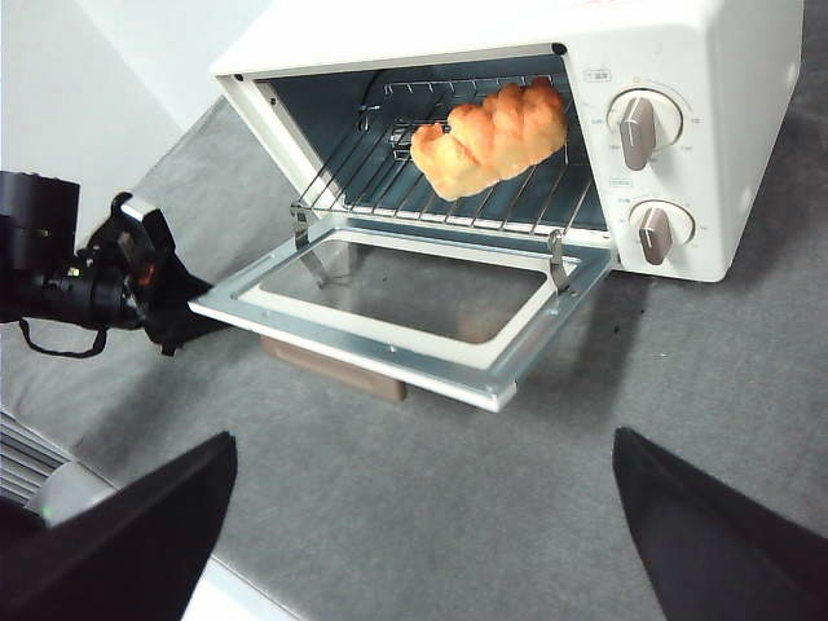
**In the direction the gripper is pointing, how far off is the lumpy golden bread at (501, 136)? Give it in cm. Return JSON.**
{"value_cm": 29.0}

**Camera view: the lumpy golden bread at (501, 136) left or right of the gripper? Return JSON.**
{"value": "right"}

